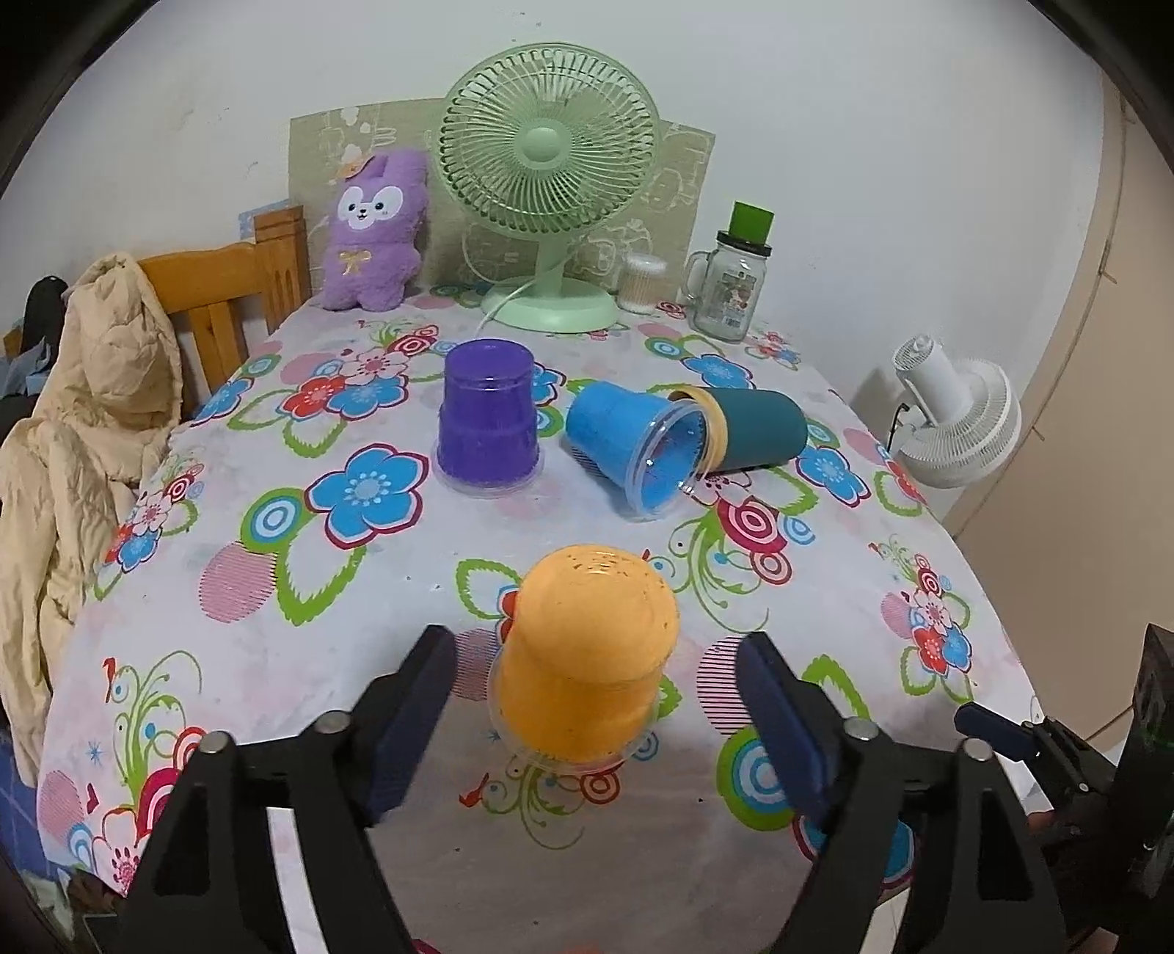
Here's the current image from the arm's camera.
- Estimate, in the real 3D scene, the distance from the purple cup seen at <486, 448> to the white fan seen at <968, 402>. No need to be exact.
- 32 in
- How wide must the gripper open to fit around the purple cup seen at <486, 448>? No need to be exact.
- 2 in
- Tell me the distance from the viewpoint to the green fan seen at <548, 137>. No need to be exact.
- 12 in
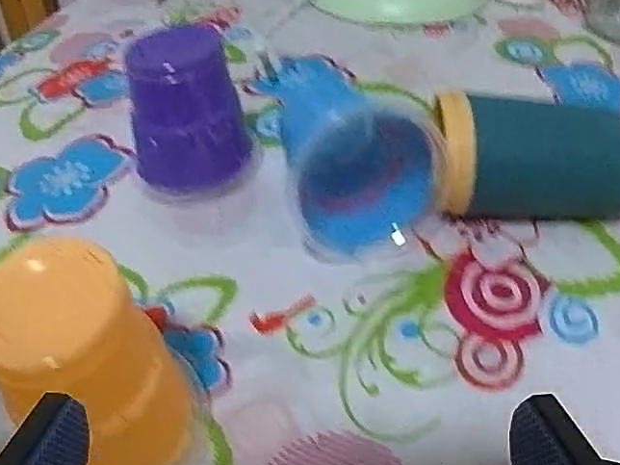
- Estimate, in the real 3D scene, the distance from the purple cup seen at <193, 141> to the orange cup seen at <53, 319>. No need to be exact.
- 6 in
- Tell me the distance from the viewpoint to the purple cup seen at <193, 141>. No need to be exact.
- 12 in
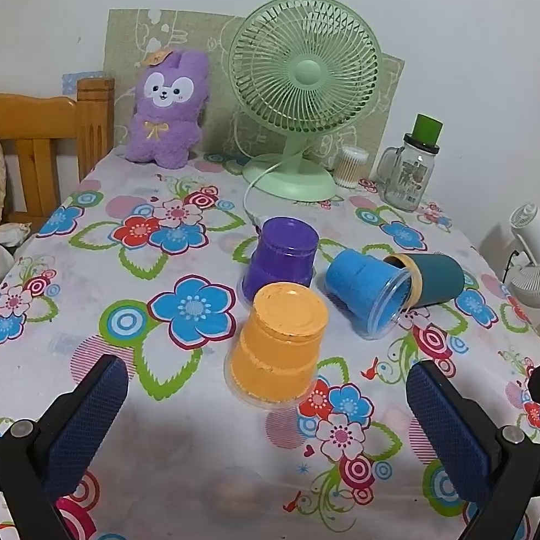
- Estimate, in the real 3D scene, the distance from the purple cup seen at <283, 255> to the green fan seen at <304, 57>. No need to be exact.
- 11 in
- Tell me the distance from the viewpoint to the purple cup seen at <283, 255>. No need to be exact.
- 12 in
